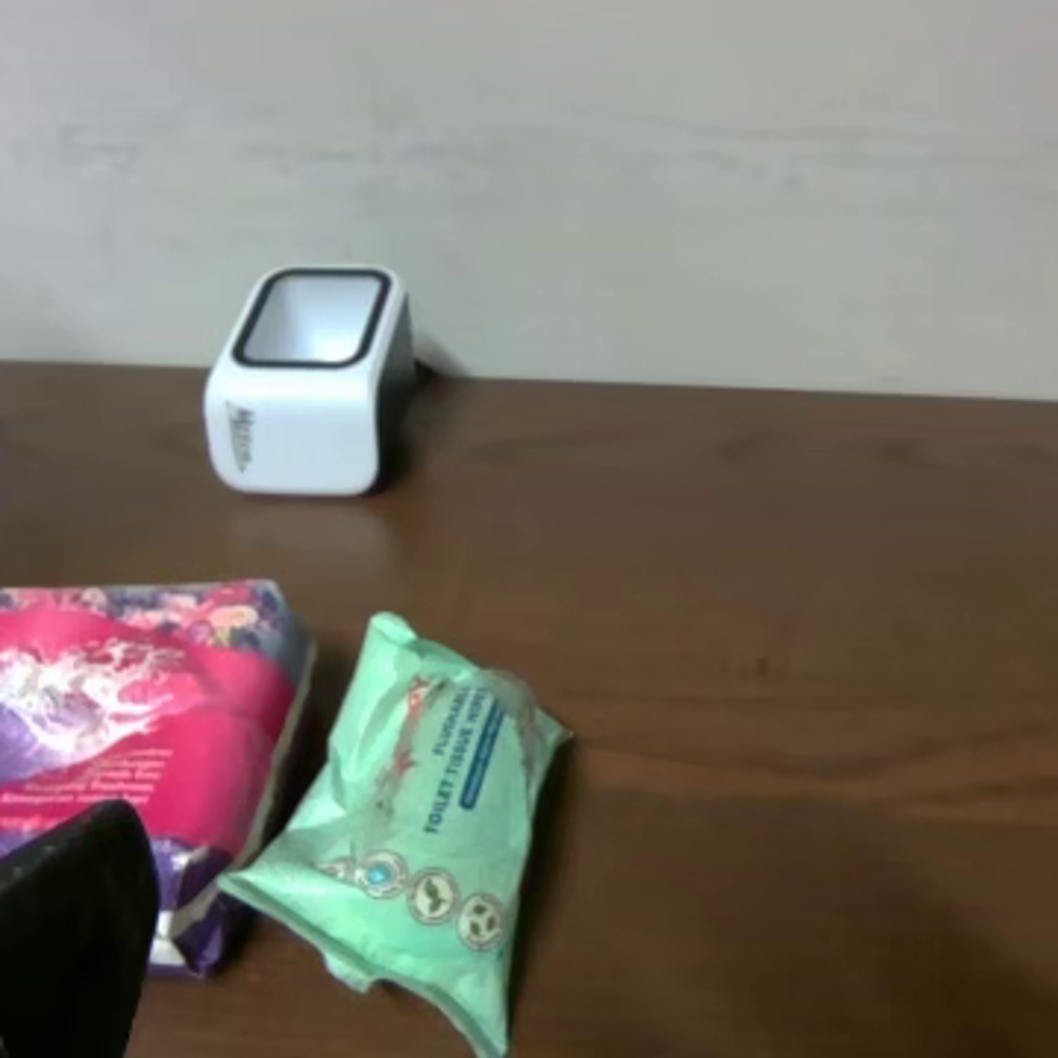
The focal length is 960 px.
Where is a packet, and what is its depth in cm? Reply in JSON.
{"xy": [389, 871], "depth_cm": 24.3}
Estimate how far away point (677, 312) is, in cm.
57.2
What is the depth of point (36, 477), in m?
0.506
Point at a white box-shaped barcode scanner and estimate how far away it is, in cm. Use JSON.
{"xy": [315, 368], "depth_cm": 46.4}
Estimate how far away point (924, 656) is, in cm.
37.0
